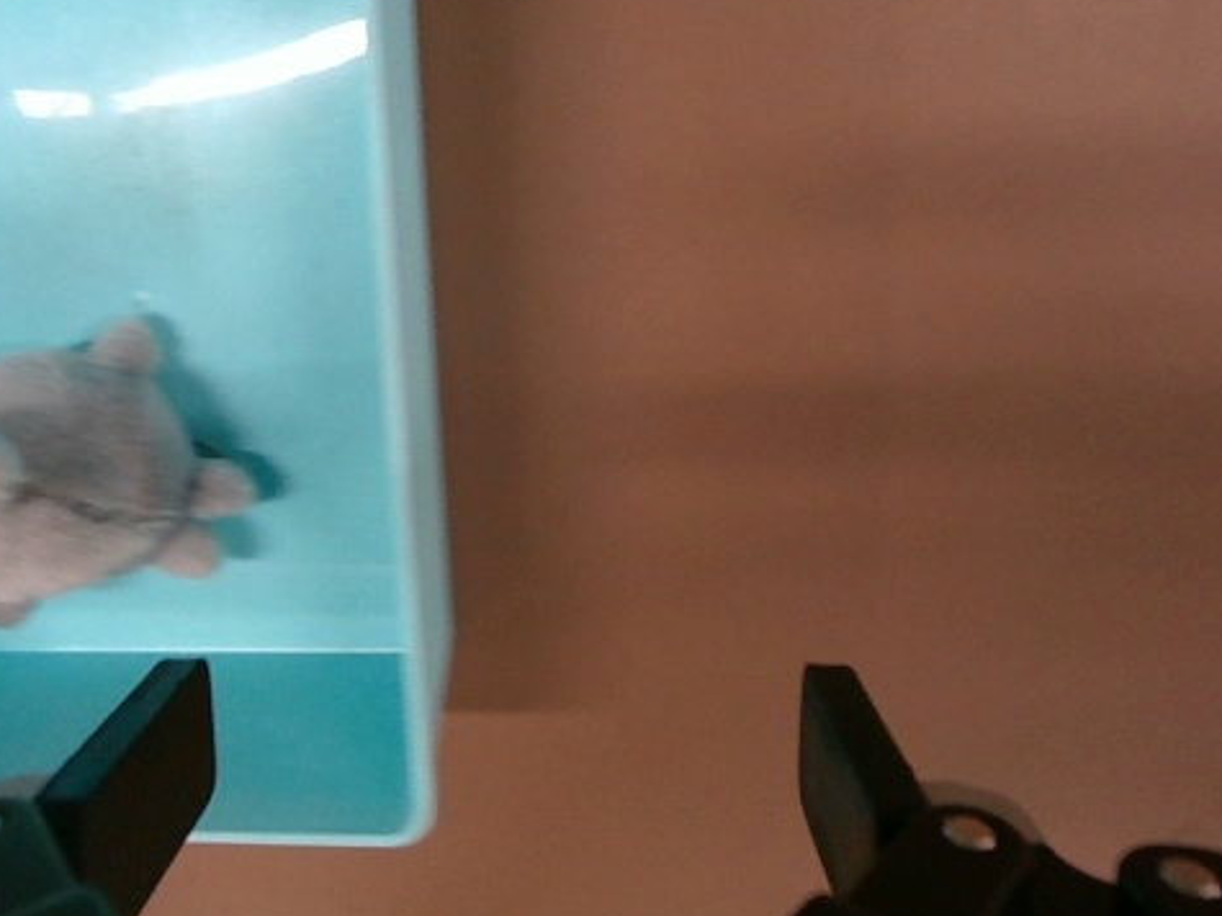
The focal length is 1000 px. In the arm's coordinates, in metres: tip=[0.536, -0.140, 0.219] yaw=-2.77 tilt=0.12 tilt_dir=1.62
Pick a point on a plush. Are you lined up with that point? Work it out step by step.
Plush: at (55, 474)
Spot straight below the gripper: (563, 386)
Gap right in the image ≈ -0.165 m
Gap up in the image ≈ -0.010 m
Image right, in the arm's axes = (cos(yaw), sin(yaw)) = (cos(-2.77), sin(-2.77)) = (-0.932, -0.363)
Image up, in the arm's axes = (-sin(yaw), cos(yaw)) = (0.363, -0.932)
Move = gap right × image right + gap up × image up = -0.165 × (-0.932, -0.363) + (-0.010) × (0.363, -0.932) = (0.150, 0.069) m
Goal = tip + move = (0.536, -0.140) + (0.150, 0.069) = (0.686, -0.071) m
Length of the move = √(0.150² + 0.069²) = 0.165 m
Lined up (within 0.02 m)? 0.165 ≥ 0.02, so no
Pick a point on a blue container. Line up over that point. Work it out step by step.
Blue container: at (78, 68)
Spot straight below the gripper: (563, 386)
Gap right in the image ≈ -0.174 m
Gap up in the image ≈ 0.124 m
Image right, in the arm's axes = (cos(yaw), sin(yaw)) = (cos(-2.77), sin(-2.77)) = (-0.932, -0.363)
Image up, in the arm's axes = (-sin(yaw), cos(yaw)) = (0.363, -0.932)
Move = gap right × image right + gap up × image up = -0.174 × (-0.932, -0.363) + 0.124 × (0.363, -0.932) = (0.207, -0.052) m
Goal = tip + move = (0.536, -0.140) + (0.207, -0.052) = (0.743, -0.192) m
Length of the move = √(0.207² + (-0.052)²) = 0.213 m
Lined up already (within 0.02 m)? 0.213 ≥ 0.02, so no
